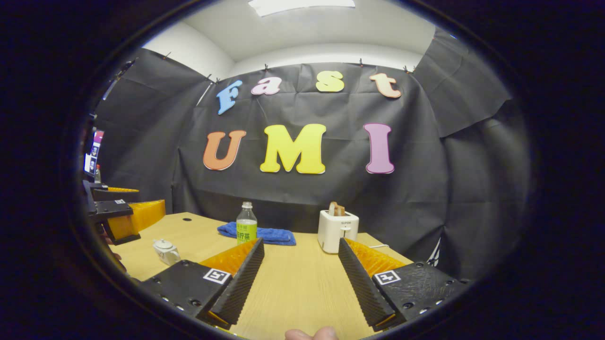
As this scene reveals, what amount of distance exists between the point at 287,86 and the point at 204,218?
1230 millimetres

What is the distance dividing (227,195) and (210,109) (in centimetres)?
92.2

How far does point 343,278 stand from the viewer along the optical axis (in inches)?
12.73

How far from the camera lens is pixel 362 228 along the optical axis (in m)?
0.717

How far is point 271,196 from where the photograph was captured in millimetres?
792

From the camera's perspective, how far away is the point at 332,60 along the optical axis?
3.533ft

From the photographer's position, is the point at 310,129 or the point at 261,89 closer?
the point at 310,129

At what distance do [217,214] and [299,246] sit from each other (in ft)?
1.956

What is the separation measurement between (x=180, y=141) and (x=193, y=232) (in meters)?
1.000

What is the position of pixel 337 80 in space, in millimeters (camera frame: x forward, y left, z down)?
(951, -261, -827)

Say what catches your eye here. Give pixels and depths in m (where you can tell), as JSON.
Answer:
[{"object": "bottle", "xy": [246, 227], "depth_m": 0.382}, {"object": "teapot", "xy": [165, 251]}]

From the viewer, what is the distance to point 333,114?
0.857 meters

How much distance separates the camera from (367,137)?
2.496ft

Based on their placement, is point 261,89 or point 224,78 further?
point 224,78

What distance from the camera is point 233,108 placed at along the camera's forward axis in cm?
100.7

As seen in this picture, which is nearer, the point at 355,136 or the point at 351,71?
the point at 355,136

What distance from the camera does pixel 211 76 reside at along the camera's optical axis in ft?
4.045

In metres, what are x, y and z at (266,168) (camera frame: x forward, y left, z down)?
(0.832, 0.210, -0.033)
